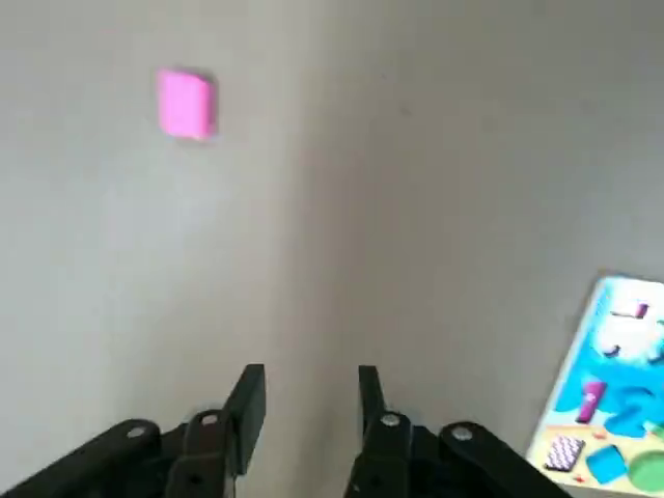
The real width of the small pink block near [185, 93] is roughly 0.029 meters.
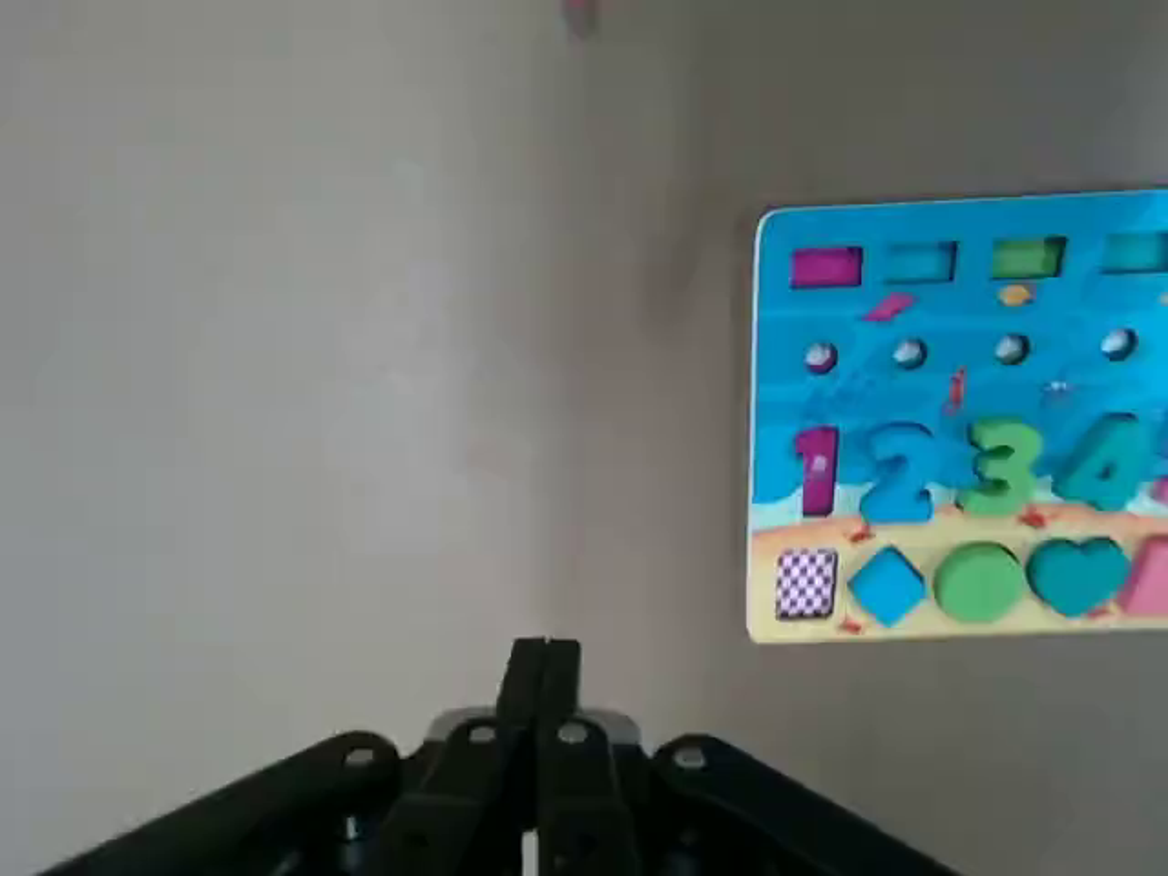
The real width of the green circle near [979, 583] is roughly 0.036 meters.
